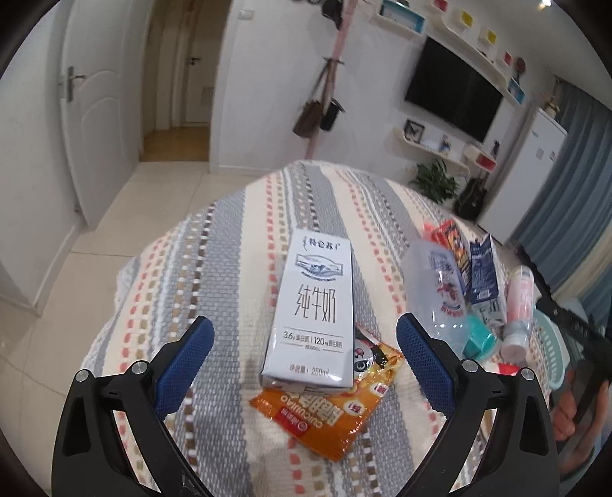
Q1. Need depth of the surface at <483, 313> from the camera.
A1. 20.5 cm

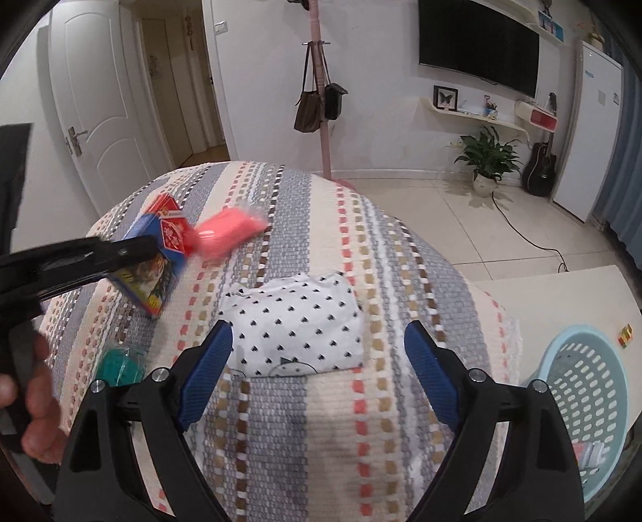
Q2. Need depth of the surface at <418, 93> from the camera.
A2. 127.7 cm

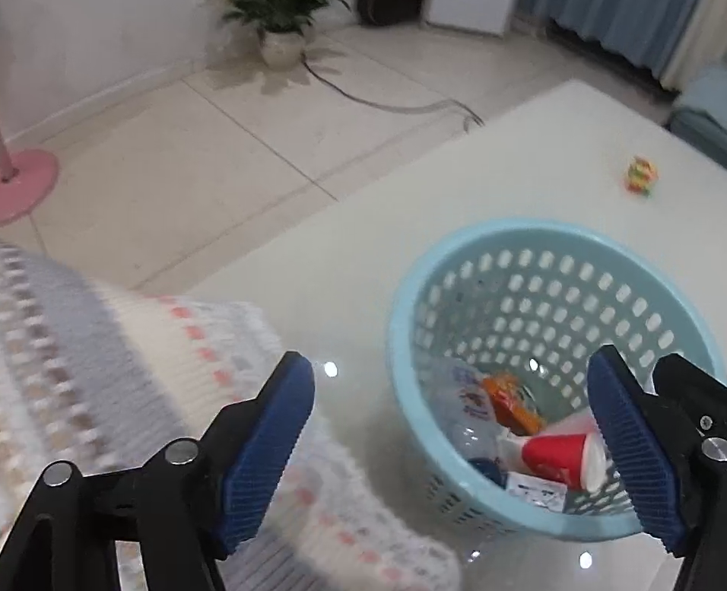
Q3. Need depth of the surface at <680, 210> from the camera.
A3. 80.8 cm

